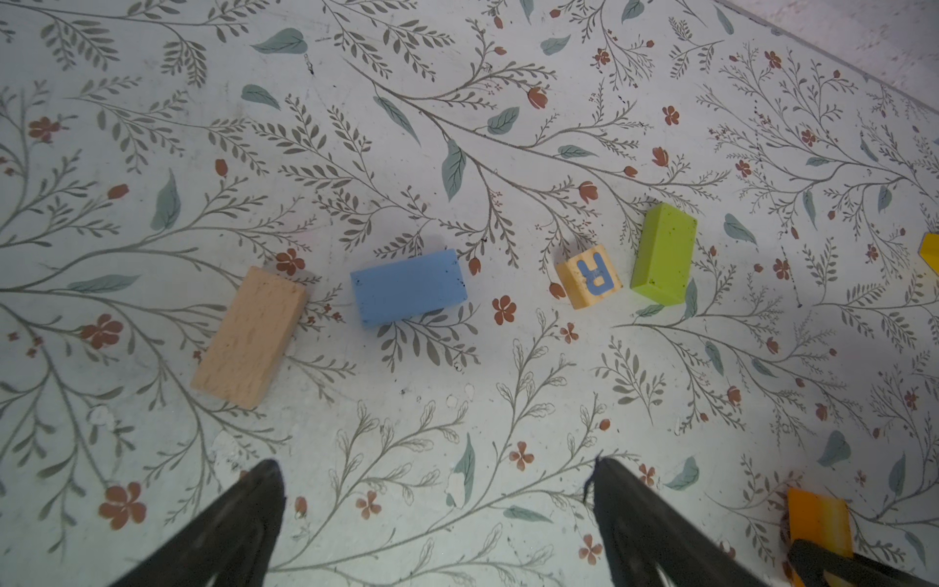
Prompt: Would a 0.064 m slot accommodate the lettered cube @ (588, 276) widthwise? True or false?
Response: true

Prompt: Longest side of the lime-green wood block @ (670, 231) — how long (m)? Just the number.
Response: 0.06

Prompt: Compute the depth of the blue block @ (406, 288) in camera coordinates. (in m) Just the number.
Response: 0.18

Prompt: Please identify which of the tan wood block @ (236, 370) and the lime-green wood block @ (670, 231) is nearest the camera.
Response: tan wood block

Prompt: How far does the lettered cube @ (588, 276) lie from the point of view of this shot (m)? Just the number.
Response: 0.21

